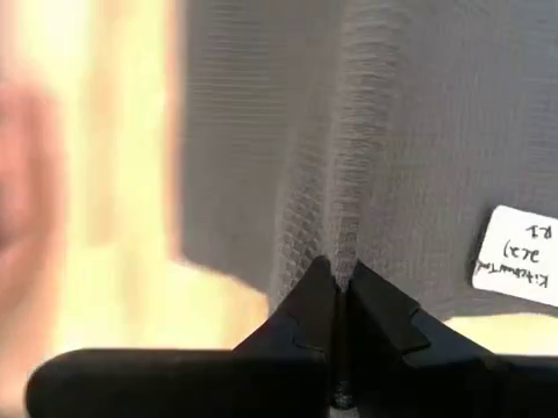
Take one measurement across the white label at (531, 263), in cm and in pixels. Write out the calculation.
Real size ≈ 4.2 cm
Edges: (523, 298), (543, 215)
Apparent size = √((543 - 523)² + (298 - 215)²) = 85 px
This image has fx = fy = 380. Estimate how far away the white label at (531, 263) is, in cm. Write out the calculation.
Distance = focal length × real size / apparent size = 380 × 4.2 / 85 = 18.8 cm
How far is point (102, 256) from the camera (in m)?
0.24
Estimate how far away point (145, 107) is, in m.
0.22
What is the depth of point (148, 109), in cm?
22.1
